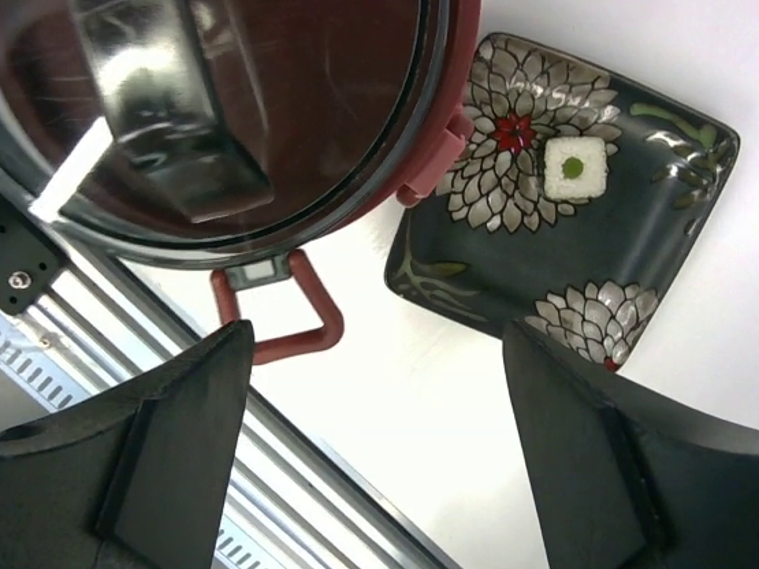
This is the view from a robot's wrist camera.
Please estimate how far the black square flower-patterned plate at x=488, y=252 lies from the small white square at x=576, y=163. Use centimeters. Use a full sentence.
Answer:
The real-world distance between the black square flower-patterned plate at x=488, y=252 and the small white square at x=576, y=163 is approximately 8.6 cm.
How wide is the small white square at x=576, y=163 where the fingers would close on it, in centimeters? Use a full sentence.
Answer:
A grasp on the small white square at x=576, y=163 requires a jaw opening of about 4.0 cm.
